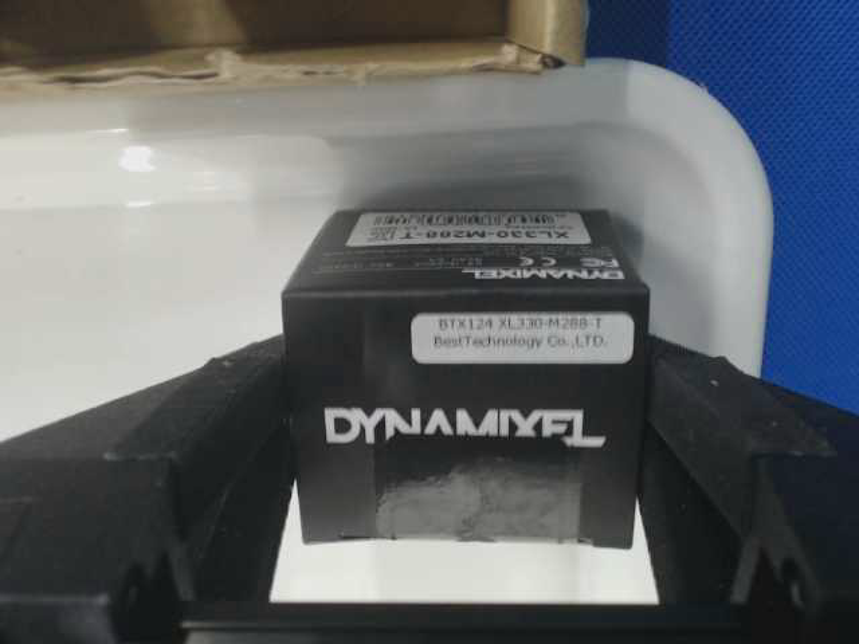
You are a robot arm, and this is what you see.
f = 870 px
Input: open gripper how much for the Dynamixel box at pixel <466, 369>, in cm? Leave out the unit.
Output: 5.4
